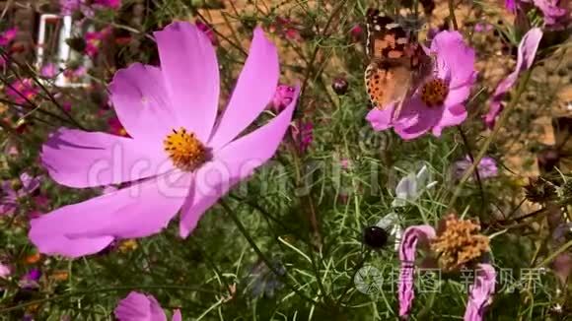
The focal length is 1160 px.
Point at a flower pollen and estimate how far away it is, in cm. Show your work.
Location: (459, 243)
Endpoints: (439, 258), (479, 228)
Apparent size = √((479 − 439)² + (258 − 228)²) = 50 px
Actual size ≈ 1.6 cm
Distance = focal length × actual size ÷ apparent size = 1160 × 1.6 ÷ 50 = 37.1 cm
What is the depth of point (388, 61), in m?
0.45
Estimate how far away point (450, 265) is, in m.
0.38
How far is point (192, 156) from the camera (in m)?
0.42
